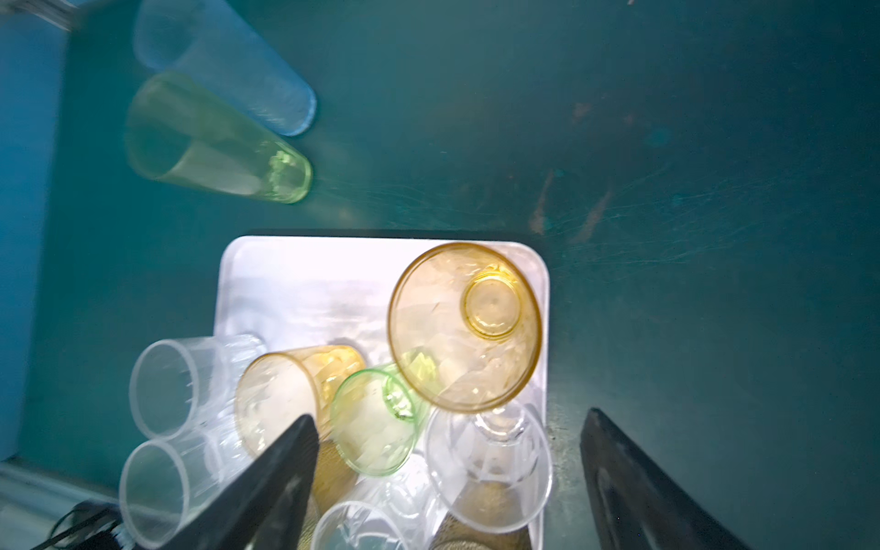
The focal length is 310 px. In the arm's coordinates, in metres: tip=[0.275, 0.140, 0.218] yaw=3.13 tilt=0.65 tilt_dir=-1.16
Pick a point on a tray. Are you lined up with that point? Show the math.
Tray: pixel (294, 285)
Spot straight below the gripper: (480, 371)
Gap right in the image ≈ -0.240 m
Gap up in the image ≈ 0.046 m
Image right, in the arm's axes = (cos(yaw), sin(yaw)) = (cos(3.13), sin(3.13)) = (-1.000, 0.012)
Image up, in the arm's axes = (-sin(yaw), cos(yaw)) = (-0.012, -1.000)
Move = gap right * image right + gap up * image up = -0.240 * (-1.000, 0.012) + 0.046 * (-0.012, -1.000) = (0.239, -0.049) m
Target = tip + move = (0.275, 0.140) + (0.239, -0.049) = (0.514, 0.091) m
Length of the move = sqrt(0.239^2 + (-0.049)^2) = 0.244 m
Lined up (within 0.02 m)? 0.244 >= 0.02, so no
